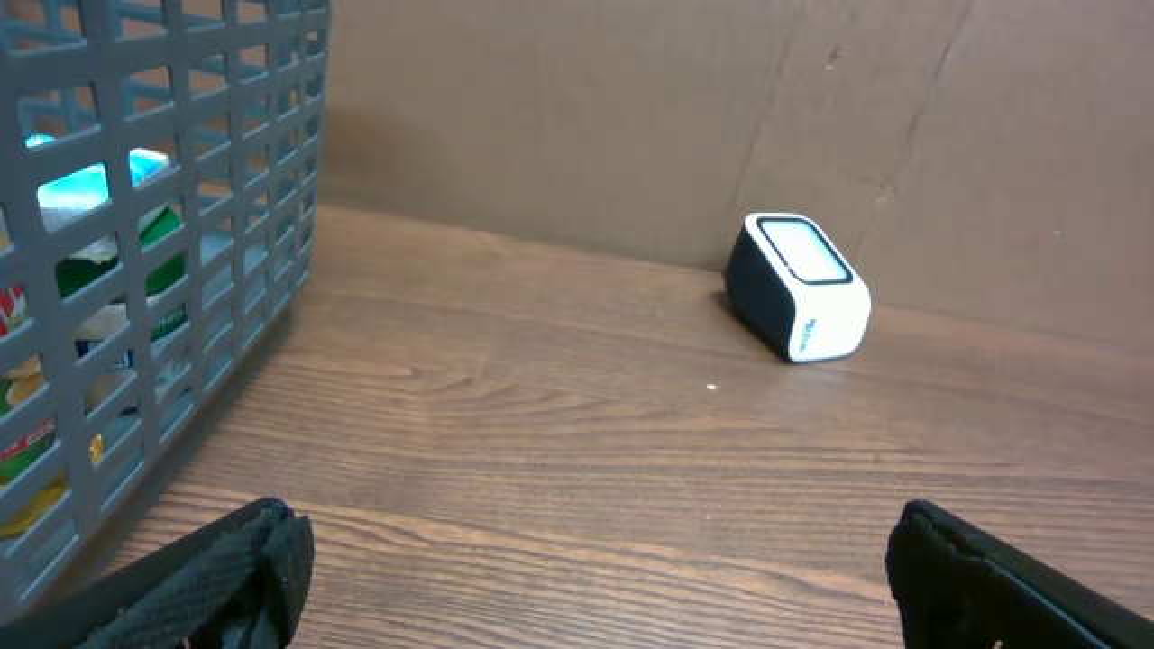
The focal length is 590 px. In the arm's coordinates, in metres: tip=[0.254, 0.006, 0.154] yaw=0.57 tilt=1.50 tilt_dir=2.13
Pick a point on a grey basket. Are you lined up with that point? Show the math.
Grey basket: pixel (186, 80)
Spot straight below the gripper: below the image
Gap right in the image ~ -0.144 m
Gap up in the image ~ 0.152 m
Image right, in the arm's axes = (cos(yaw), sin(yaw)) = (cos(0.57), sin(0.57)) = (0.842, 0.540)
Image up, in the arm's axes = (-sin(yaw), cos(yaw)) = (-0.540, 0.842)
Move = gap right * image right + gap up * image up = -0.144 * (0.842, 0.540) + 0.152 * (-0.540, 0.842) = (-0.203, 0.050) m
New position = tip + move = (0.254, 0.006) + (-0.203, 0.050) = (0.051, 0.056) m
Distance to move = sqrt((-0.203)**2 + 0.050**2) = 0.209 m
Lined up (within 0.02 m)? 0.209 >= 0.02, so no
